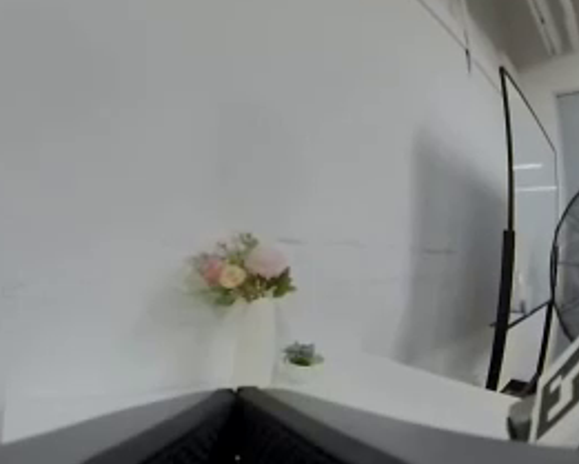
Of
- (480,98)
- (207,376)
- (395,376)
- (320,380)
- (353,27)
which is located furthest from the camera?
(480,98)

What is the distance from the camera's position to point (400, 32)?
1.189 m

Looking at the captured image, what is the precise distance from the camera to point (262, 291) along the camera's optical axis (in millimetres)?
591

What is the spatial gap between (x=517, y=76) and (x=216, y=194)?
11.073 feet

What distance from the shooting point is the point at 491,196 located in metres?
1.887

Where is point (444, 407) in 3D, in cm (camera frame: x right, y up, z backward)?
(32.6, -35.2, -63.0)

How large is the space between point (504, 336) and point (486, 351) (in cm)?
117.8

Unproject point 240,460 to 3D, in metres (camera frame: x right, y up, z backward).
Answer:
(-0.014, -0.078, -0.100)

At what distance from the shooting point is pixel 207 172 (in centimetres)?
64.0

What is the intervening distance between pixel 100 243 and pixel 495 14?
3430 mm

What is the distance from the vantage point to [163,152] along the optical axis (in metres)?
0.575

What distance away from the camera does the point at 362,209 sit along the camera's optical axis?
0.989 m

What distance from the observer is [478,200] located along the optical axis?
5.586 feet

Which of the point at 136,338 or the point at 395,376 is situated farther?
the point at 395,376

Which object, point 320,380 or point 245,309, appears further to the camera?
point 320,380

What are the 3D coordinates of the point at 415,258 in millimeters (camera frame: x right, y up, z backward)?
(464, -96, -1221)

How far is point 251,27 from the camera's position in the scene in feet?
2.336

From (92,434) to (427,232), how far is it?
52.91 inches

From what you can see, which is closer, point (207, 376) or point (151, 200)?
point (151, 200)

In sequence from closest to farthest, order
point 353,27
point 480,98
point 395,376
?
1. point 395,376
2. point 353,27
3. point 480,98

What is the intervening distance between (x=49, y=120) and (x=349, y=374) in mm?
836

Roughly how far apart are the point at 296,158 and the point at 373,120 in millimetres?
378

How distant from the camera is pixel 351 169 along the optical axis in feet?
3.114
